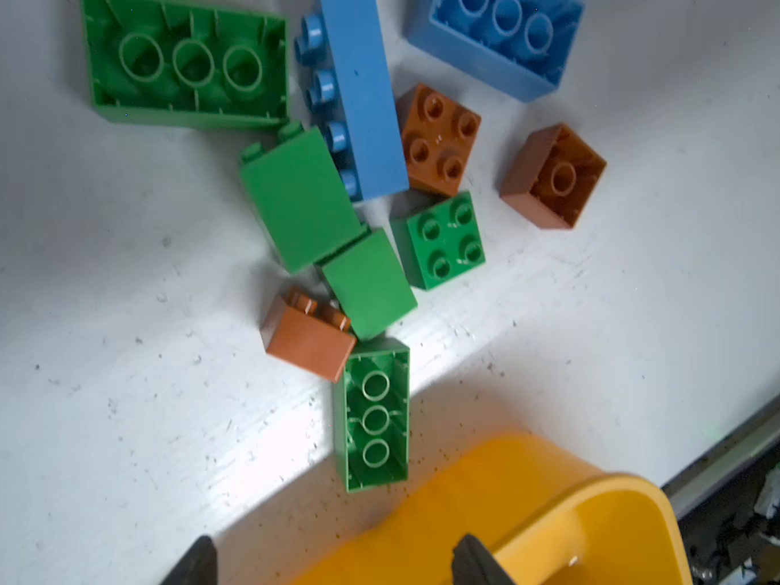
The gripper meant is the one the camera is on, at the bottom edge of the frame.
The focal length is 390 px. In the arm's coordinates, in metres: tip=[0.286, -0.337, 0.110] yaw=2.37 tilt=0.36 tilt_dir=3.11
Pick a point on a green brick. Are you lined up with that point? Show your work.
Green brick: at (185, 63)
Where the gripper would land: (275, 400)
Offset right in the picture ~ -0.029 m
Offset up in the picture ~ 0.126 m
Picture right, in the arm's axes = (cos(yaw), sin(yaw)) = (cos(2.37), sin(2.37)) = (-0.717, 0.697)
Picture up, in the arm's axes = (-sin(yaw), cos(yaw)) = (-0.697, -0.717)
Move = offset right * picture right + offset up * picture up = -0.029 * (-0.717, 0.697) + 0.126 * (-0.697, -0.717) = (-0.067, -0.111) m
Goal = tip + move = (0.286, -0.337) + (-0.067, -0.111) = (0.219, -0.448) m
Length of the move = sqrt((-0.067)**2 + (-0.111)**2) = 0.130 m
Lined up (within 0.02 m)? 0.130 >= 0.02, so no
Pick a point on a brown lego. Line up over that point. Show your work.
Brown lego: at (551, 179)
Where the gripper would land: (275, 400)
Offset right in the picture ~ 0.122 m
Offset up in the picture ~ 0.095 m
Picture right, in the arm's axes = (cos(yaw), sin(yaw)) = (cos(2.37), sin(2.37)) = (-0.717, 0.697)
Picture up, in the arm's axes = (-sin(yaw), cos(yaw)) = (-0.697, -0.717)
Move = offset right * picture right + offset up * picture up = 0.122 * (-0.717, 0.697) + 0.095 * (-0.697, -0.717) = (-0.154, 0.017) m
Goal = tip + move = (0.286, -0.337) + (-0.154, 0.017) = (0.132, -0.320) m
Length of the move = sqrt((-0.154)**2 + 0.017**2) = 0.155 m
Lined up to begin with (within 0.02 m)? 0.155 >= 0.02, so no
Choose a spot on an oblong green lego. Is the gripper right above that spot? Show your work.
Oblong green lego: at (372, 389)
Where the gripper would land: (275, 400)
Offset right in the picture ~ 0.043 m
Offset up in the picture ~ 0.008 m
Picture right, in the arm's axes = (cos(yaw), sin(yaw)) = (cos(2.37), sin(2.37)) = (-0.717, 0.697)
Picture up, in the arm's axes = (-sin(yaw), cos(yaw)) = (-0.697, -0.717)
Move = offset right * picture right + offset up * picture up = 0.043 * (-0.717, 0.697) + 0.008 * (-0.697, -0.717) = (-0.036, 0.024) m
Goal = tip + move = (0.286, -0.337) + (-0.036, 0.024) = (0.250, -0.313) m
Length of the move = sqrt((-0.036)**2 + 0.024**2) = 0.043 m
Lined up (within 0.02 m)? 0.043 >= 0.02, so no
